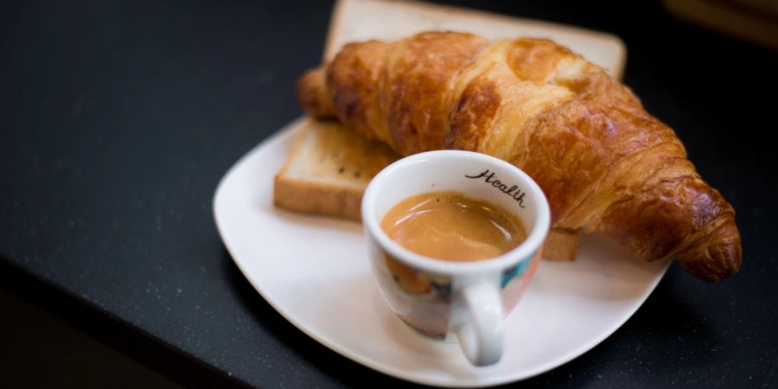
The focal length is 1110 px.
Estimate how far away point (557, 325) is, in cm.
37.8
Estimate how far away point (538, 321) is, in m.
0.380
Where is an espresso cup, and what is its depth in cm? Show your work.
Pixel: (455, 282)
Edge pixels: (443, 150), (472, 363)
Span in pixels = √((472 − 443)² + (363 − 150)²) = 215 px
Actual span ≈ 6.8 cm
Depth = focal length × actual span / span in pixels = 1110 × 6.8 / 215 = 35.1 cm
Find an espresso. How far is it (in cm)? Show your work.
Pixel: (452, 227)
Edge pixels: (381, 220), (525, 234)
Span in pixels = √((525 − 381)² + (234 − 220)²) = 145 px
Actual span ≈ 4.8 cm
Depth = focal length × actual span / span in pixels = 1110 × 4.8 / 145 = 36.7 cm
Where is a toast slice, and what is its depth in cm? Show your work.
Pixel: (346, 180)
Edge pixels: (286, 159), (577, 245)
Span in pixels = √((577 − 286)² + (245 − 159)²) = 303 px
Actual span ≈ 12.0 cm
Depth = focal length × actual span / span in pixels = 1110 × 12.0 / 303 = 44.0 cm
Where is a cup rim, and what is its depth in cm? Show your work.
Pixel: (455, 265)
Edge pixels: (361, 210), (548, 227)
Span in pixels = √((548 − 361)² + (227 − 210)²) = 188 px
Actual span ≈ 5.9 cm
Depth = focal length × actual span / span in pixels = 1110 × 5.9 / 188 = 34.8 cm
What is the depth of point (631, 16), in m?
0.595
